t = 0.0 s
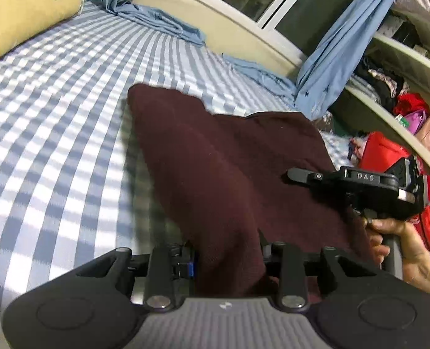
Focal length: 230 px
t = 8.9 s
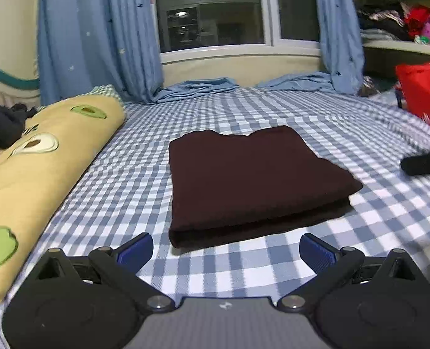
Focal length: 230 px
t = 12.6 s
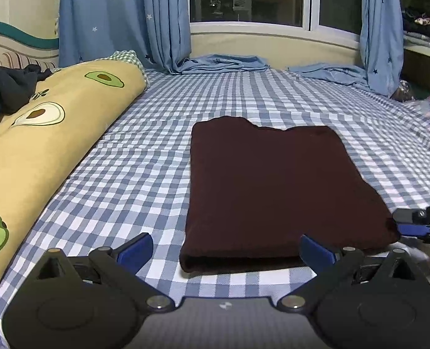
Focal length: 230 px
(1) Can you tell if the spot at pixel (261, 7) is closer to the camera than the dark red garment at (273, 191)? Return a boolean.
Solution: false
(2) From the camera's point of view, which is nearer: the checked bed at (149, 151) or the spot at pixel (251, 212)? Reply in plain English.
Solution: Of the checked bed at (149, 151) and the spot at pixel (251, 212), the shallower in depth is the spot at pixel (251, 212).
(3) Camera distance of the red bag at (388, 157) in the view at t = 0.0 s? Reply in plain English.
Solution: Along the camera's viewing axis, the red bag at (388, 157) in the view at t = 0.0 s is 0.754 m out.
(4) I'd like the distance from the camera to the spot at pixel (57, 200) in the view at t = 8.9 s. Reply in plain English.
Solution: The range from the camera to the spot at pixel (57, 200) in the view at t = 8.9 s is 0.407 m.
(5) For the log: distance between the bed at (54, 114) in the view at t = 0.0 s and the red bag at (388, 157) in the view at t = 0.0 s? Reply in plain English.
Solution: As the crow flies, the bed at (54, 114) in the view at t = 0.0 s to the red bag at (388, 157) in the view at t = 0.0 s is 1.056 m.
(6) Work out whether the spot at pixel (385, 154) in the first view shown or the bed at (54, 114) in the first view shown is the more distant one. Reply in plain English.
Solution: Of the spot at pixel (385, 154) in the first view shown and the bed at (54, 114) in the first view shown, the one farther from the camera is the spot at pixel (385, 154) in the first view shown.
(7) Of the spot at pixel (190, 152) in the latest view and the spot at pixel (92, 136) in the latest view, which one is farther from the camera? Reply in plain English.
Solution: Of the spot at pixel (92, 136) in the latest view and the spot at pixel (190, 152) in the latest view, the camera is farther from the spot at pixel (92, 136) in the latest view.
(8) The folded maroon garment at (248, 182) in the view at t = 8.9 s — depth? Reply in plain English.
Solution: In camera coordinates, the folded maroon garment at (248, 182) in the view at t = 8.9 s has a depth of 0.372 m.
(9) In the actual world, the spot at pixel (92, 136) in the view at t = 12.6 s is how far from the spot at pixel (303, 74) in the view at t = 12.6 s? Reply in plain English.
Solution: As the crow flies, the spot at pixel (92, 136) in the view at t = 12.6 s to the spot at pixel (303, 74) in the view at t = 12.6 s is 1.212 m.
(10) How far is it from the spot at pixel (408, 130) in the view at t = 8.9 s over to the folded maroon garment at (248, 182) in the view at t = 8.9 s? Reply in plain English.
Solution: The real-world distance between the spot at pixel (408, 130) in the view at t = 8.9 s and the folded maroon garment at (248, 182) in the view at t = 8.9 s is approximately 0.720 m.
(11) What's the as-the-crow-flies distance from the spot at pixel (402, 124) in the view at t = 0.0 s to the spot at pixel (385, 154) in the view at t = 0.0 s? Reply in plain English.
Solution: The 3D distance between the spot at pixel (402, 124) in the view at t = 0.0 s and the spot at pixel (385, 154) in the view at t = 0.0 s comes to 0.470 m.
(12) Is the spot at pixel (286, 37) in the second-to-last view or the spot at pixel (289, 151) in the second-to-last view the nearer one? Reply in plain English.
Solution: The spot at pixel (286, 37) in the second-to-last view and the spot at pixel (289, 151) in the second-to-last view differ in depth, and the closer of them is the spot at pixel (289, 151) in the second-to-last view.
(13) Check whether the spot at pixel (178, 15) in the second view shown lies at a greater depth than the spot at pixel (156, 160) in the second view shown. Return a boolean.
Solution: true
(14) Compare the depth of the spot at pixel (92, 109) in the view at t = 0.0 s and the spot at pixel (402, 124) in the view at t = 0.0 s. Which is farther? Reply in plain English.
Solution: Of the spot at pixel (92, 109) in the view at t = 0.0 s and the spot at pixel (402, 124) in the view at t = 0.0 s, the one with the larger depth is the spot at pixel (402, 124) in the view at t = 0.0 s.
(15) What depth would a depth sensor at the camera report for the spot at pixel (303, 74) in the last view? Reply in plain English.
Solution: From the lens, the spot at pixel (303, 74) in the last view is about 1.217 m away.
